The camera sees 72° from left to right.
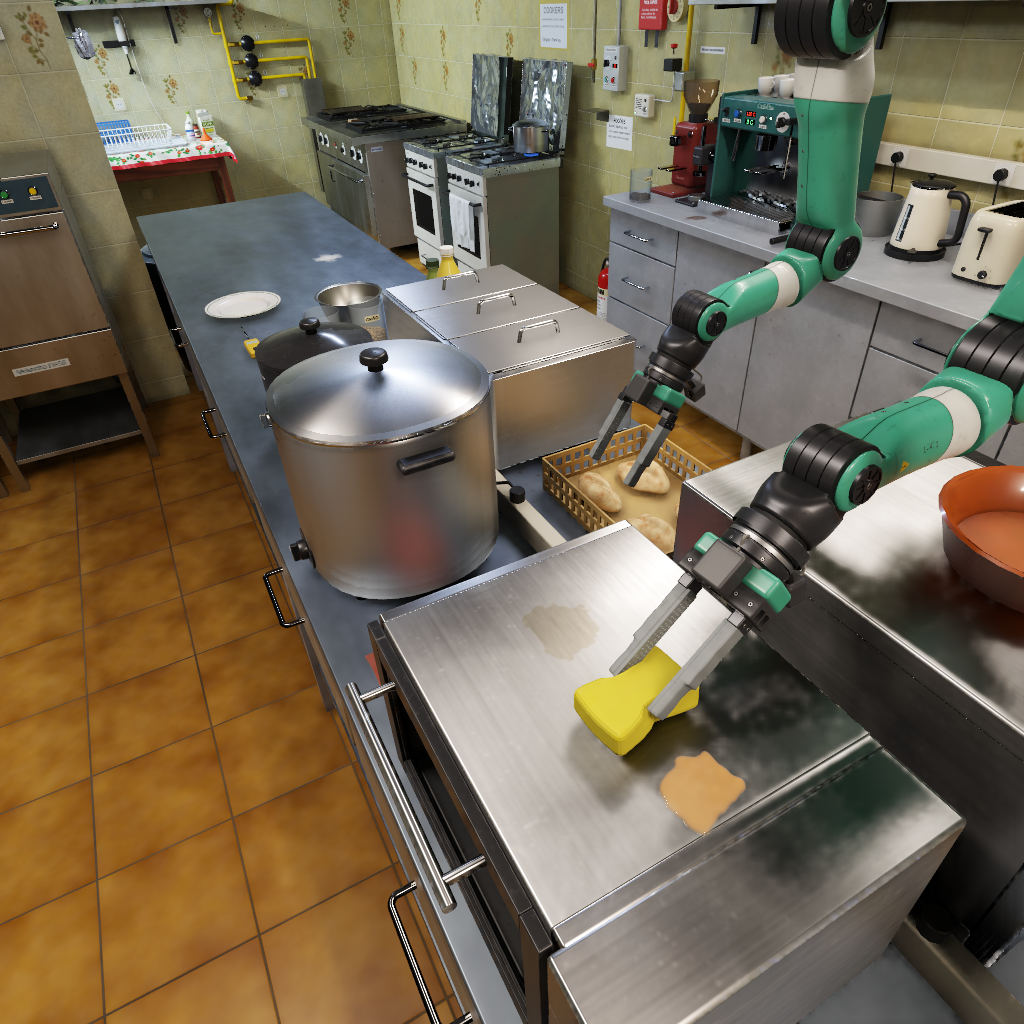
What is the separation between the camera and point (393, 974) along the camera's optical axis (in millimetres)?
1477

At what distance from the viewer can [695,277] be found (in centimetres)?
281.7

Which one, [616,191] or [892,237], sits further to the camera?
[616,191]

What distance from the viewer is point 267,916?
1582mm

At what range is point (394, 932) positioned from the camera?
1544 millimetres

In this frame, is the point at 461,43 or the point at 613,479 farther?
the point at 461,43

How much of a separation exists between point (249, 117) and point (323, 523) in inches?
242.89

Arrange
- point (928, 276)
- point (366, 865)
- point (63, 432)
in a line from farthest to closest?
point (63, 432)
point (928, 276)
point (366, 865)

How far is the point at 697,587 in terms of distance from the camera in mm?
613

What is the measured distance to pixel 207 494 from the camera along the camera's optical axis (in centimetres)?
295.8

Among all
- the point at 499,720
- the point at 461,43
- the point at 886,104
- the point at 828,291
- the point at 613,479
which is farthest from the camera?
the point at 461,43

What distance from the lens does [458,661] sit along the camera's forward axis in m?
0.672

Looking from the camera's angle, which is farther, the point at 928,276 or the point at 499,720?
the point at 928,276

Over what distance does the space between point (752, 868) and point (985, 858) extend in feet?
0.917

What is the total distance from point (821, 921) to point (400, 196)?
553.7 cm

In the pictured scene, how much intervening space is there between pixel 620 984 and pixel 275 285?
7.818 ft

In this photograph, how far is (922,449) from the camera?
59.8 centimetres

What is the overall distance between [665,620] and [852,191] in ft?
2.379

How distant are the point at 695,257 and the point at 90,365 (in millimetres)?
2503

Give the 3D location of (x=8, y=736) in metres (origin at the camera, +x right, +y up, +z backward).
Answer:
(-1.443, -0.643, -2.007)

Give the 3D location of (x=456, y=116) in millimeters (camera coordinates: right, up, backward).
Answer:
(-436, 3104, -5495)

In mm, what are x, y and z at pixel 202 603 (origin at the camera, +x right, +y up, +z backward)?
(-1069, -316, -2419)

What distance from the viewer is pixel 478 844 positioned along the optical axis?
0.543 meters
